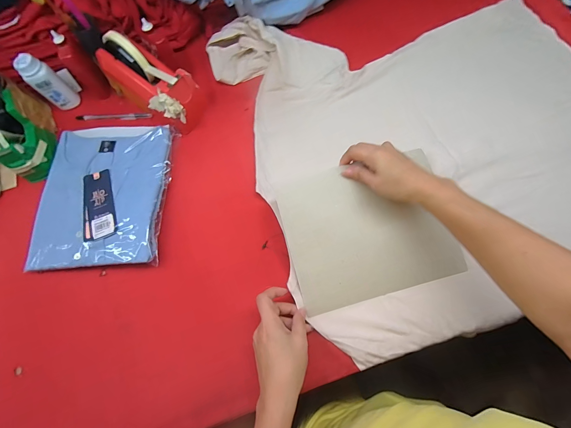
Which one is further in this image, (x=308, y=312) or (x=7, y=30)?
(x=7, y=30)

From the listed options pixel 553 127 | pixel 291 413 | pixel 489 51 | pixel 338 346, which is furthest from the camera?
pixel 489 51

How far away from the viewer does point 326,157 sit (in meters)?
0.510

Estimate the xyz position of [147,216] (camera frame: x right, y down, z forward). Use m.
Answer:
(-0.215, 0.003, 0.430)

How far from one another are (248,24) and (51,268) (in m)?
0.552

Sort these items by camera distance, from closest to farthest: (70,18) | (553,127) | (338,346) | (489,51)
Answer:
1. (338,346)
2. (70,18)
3. (553,127)
4. (489,51)

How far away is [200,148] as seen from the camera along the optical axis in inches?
19.56

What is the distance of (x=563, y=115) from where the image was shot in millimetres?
491

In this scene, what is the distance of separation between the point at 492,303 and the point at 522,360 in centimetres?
9.4

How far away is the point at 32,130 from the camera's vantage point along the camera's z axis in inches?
18.98

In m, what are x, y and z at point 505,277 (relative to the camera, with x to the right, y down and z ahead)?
(0.248, 0.072, 0.310)

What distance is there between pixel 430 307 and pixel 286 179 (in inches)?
11.75

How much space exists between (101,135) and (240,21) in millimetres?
345

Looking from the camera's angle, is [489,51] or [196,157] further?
[489,51]

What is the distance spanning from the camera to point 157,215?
0.437 meters

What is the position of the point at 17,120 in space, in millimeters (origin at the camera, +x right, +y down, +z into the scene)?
(-457, -160, 469)

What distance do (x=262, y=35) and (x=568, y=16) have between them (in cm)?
61.4

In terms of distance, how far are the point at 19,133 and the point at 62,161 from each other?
0.272ft

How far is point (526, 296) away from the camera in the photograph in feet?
0.963

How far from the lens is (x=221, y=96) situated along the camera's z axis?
0.533 m

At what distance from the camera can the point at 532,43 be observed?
535mm

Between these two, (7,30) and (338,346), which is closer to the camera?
(338,346)

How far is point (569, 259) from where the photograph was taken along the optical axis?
0.272 metres
